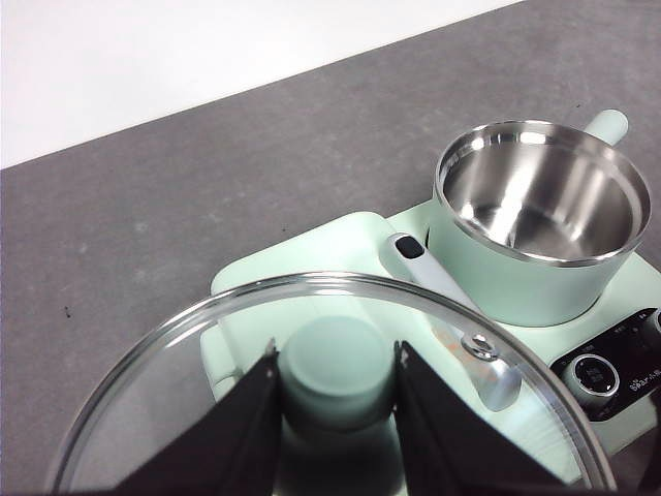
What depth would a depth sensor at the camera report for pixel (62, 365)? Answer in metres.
0.432
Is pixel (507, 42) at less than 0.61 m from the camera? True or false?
False
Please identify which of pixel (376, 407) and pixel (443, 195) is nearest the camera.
pixel (376, 407)
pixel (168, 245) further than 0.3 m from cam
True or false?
True
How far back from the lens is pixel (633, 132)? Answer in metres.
0.618
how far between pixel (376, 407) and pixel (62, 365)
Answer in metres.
0.427
